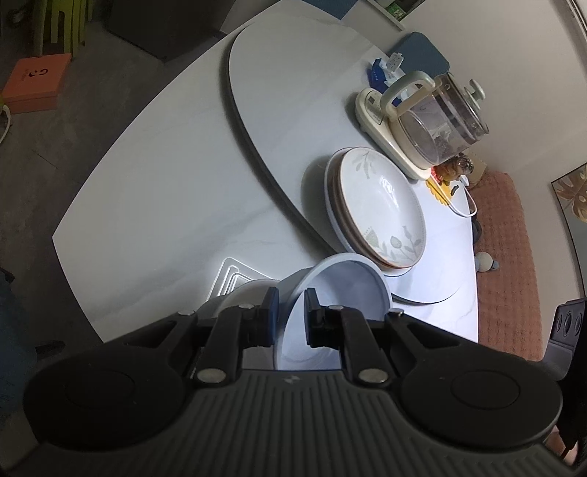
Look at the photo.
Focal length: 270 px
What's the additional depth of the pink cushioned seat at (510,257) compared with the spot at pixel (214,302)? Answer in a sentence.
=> How much farther the pink cushioned seat at (510,257) is than the spot at pixel (214,302) from the camera: 1182 millimeters.
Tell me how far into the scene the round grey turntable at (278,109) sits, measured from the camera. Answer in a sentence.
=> From the lens, the round grey turntable at (278,109) is about 403 millimeters away.
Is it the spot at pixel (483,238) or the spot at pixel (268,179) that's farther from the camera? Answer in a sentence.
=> Of the pair the spot at pixel (483,238) and the spot at pixel (268,179), the one farther out is the spot at pixel (483,238).
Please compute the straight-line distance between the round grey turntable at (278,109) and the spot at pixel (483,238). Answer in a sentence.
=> The round grey turntable at (278,109) and the spot at pixel (483,238) sit about 1858 millimeters from each other.
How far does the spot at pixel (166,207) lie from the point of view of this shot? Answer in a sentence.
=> The spot at pixel (166,207) has a depth from the camera of 272 millimeters.
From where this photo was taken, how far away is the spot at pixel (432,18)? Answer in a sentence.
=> The spot at pixel (432,18) has a depth from the camera of 1176 millimeters.
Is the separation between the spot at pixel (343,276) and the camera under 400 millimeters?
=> Yes
